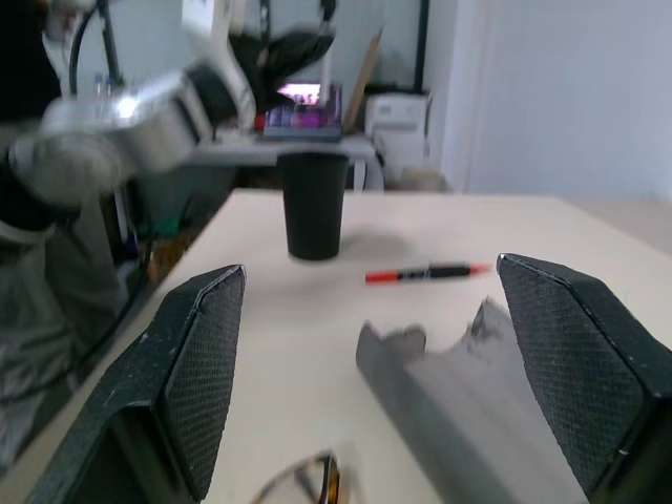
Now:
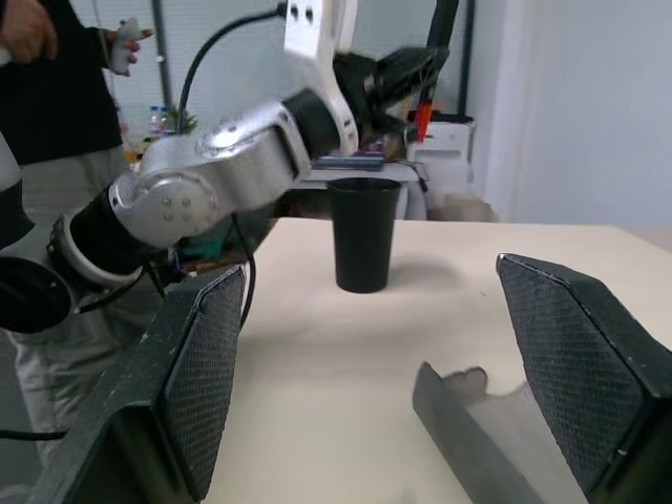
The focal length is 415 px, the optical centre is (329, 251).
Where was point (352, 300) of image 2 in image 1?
[304, 268]
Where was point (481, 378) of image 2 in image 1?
[421, 336]
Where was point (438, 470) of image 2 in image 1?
[378, 421]
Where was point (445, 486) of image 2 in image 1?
[384, 434]
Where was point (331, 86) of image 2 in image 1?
moved
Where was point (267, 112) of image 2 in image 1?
moved
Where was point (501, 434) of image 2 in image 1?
[438, 386]
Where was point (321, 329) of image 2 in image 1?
[273, 297]
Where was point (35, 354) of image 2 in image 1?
out of view
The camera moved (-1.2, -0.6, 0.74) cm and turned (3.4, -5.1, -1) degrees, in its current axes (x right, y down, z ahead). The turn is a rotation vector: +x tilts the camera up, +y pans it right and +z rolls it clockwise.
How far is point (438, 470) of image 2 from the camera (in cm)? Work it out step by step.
Same point in image 1: (378, 421)
Lens distortion: small
With the camera's turn undone = (378, 421) rotated by (-3.4, 5.1, 1) degrees = (414, 454)
Disparity in x = 414 − 438 = -24 px
Pixels from centre = 414 − 329 = 85 px
Depth = (focal length × move right − pixels from centre × move ahead) / disparity = (415 × (-1.2) − 85 × 0.74) / (-24) = (-498 − 62.9) / (-24) = -560.9 / (-24) = 23.4 cm
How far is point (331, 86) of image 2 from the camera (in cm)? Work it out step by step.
Same point in image 1: it moved, so can't triangulate
Estimated depth ≈ 26.4 cm
